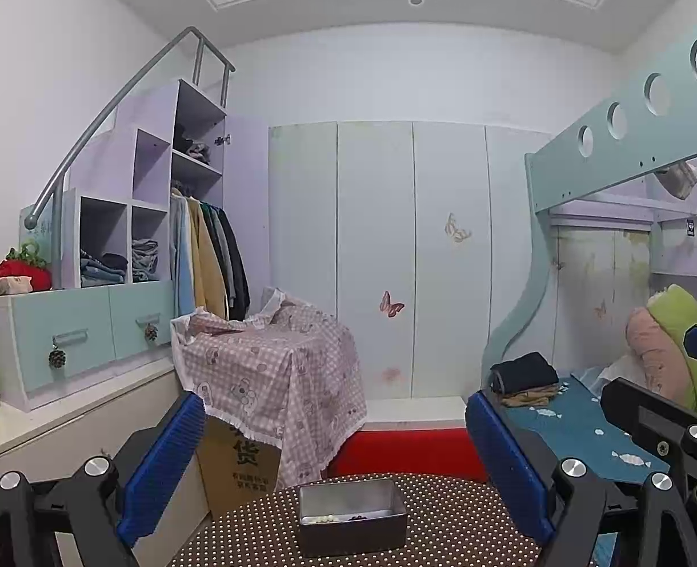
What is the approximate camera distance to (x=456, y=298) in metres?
1.758

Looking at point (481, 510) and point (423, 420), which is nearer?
point (481, 510)

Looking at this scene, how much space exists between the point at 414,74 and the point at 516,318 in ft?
4.812

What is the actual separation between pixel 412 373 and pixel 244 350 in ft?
3.285

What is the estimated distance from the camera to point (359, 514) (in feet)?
1.530

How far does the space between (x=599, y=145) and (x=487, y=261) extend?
35.01 inches

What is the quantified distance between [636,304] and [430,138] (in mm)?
1563

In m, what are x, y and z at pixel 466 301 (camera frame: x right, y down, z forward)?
(0.608, 0.091, 1.751)

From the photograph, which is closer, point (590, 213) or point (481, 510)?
point (481, 510)

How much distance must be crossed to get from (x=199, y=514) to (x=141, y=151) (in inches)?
60.65

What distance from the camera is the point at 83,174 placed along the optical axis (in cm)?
106.3

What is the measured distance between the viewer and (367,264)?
5.918ft

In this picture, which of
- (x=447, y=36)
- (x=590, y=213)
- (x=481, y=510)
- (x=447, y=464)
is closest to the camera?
(x=481, y=510)

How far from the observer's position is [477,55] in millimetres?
1707

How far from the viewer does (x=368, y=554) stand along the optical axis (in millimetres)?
376

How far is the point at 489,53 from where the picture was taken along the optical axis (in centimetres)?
169.6

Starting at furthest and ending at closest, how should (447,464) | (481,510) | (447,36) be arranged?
(447,36) > (447,464) > (481,510)

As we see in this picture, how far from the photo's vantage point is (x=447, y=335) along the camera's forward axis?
5.811ft

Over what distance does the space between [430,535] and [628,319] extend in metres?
1.550

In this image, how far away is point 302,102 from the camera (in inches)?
72.26

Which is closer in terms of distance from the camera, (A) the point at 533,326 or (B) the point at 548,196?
(B) the point at 548,196

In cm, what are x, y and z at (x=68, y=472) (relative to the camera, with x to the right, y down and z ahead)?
(-68.1, 45.4, 56.3)

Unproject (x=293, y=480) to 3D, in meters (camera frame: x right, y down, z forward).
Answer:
(-0.166, 0.604, 0.960)
